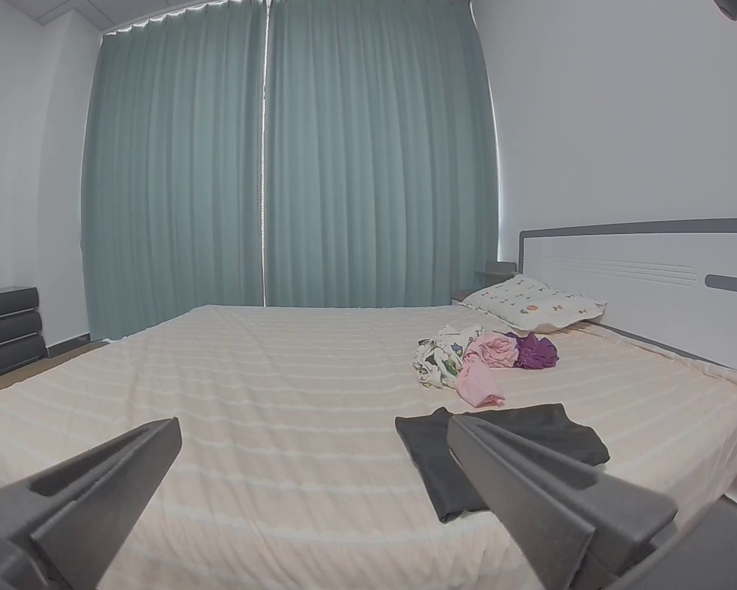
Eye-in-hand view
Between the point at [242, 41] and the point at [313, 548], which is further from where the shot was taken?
point at [242, 41]
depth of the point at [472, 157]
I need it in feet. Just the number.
6.5
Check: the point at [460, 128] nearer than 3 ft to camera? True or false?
False
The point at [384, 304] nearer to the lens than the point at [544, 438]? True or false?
False
